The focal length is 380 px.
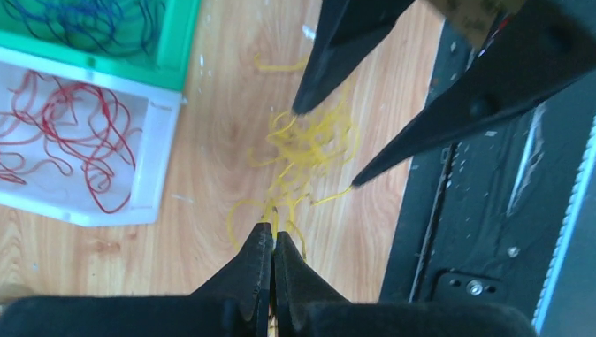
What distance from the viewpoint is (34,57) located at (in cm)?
27.5

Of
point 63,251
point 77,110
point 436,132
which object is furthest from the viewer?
point 63,251

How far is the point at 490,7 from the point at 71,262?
0.410m

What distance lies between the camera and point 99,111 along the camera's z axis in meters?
0.348

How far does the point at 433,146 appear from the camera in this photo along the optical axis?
0.485ft

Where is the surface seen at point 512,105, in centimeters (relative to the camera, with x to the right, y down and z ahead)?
(6.1, -1.8, 11.4)

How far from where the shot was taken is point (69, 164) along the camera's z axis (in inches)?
13.87

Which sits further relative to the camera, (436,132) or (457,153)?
(457,153)

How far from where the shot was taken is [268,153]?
0.366 meters

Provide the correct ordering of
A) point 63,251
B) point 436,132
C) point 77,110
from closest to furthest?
point 436,132 → point 77,110 → point 63,251

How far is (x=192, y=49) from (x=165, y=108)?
0.226 ft

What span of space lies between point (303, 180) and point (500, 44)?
0.899ft

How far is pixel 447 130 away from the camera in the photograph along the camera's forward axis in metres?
0.135

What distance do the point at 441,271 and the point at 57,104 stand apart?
0.403 meters

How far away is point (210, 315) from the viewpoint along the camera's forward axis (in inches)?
1.34

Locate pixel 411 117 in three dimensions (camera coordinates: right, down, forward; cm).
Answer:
(10.5, -4.7, 36.6)

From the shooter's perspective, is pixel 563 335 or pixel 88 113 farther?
pixel 563 335

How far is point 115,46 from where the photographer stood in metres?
0.341

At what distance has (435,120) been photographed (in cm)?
13.7

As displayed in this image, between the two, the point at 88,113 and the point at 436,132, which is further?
the point at 88,113

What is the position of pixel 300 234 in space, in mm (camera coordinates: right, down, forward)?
(2, 66, 377)

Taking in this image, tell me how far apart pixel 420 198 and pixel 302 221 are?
12.0cm
